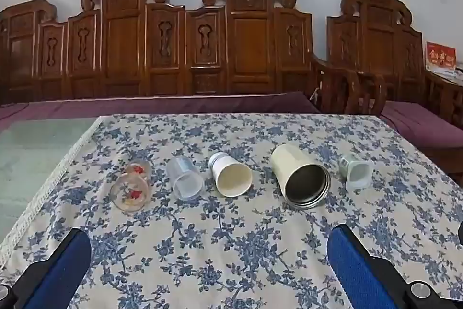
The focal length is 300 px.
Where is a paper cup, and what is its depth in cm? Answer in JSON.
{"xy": [231, 174], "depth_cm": 55.0}
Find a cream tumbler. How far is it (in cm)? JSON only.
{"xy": [300, 175], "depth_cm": 54.0}
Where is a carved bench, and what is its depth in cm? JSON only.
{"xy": [163, 46], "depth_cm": 154.9}
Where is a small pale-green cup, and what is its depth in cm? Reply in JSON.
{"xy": [354, 173], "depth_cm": 56.1}
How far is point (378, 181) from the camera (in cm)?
59.5
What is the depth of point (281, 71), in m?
1.564
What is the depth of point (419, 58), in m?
1.498
